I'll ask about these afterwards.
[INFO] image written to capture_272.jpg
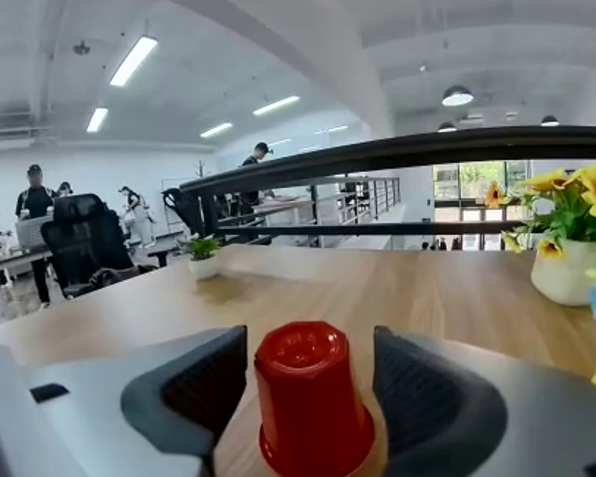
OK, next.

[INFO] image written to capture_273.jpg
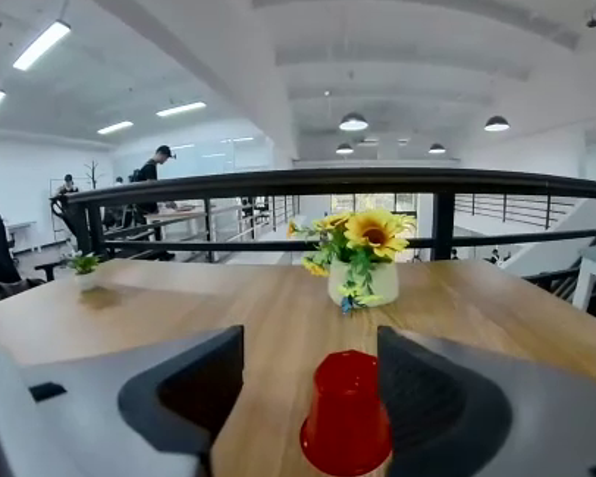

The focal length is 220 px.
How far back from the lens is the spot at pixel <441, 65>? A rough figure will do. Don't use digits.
Three hundred fourteen centimetres
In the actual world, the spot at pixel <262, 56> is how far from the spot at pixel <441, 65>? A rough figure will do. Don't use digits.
Three hundred forty-eight centimetres
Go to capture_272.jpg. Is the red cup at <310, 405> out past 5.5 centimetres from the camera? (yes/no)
Yes
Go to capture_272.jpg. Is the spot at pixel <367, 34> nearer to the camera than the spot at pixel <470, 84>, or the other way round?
The spot at pixel <367, 34>
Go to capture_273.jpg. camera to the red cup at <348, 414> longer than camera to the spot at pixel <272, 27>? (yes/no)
No
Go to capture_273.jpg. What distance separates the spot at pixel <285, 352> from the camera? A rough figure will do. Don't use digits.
Twenty-six centimetres
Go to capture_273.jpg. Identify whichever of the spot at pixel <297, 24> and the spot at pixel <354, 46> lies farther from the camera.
The spot at pixel <354, 46>
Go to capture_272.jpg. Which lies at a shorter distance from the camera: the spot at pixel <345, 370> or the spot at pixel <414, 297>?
The spot at pixel <345, 370>
